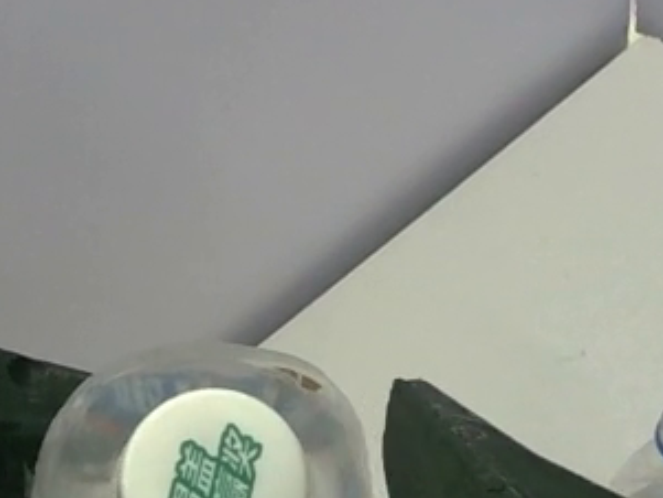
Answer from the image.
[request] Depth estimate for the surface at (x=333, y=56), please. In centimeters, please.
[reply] 71.1 cm
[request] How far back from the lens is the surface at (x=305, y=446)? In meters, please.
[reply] 0.170 m
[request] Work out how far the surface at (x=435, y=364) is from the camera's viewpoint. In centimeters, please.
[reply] 75.3 cm
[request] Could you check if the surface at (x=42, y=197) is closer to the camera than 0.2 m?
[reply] no
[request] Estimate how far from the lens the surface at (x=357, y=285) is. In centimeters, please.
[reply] 82.3 cm
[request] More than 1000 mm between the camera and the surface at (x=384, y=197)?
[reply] no
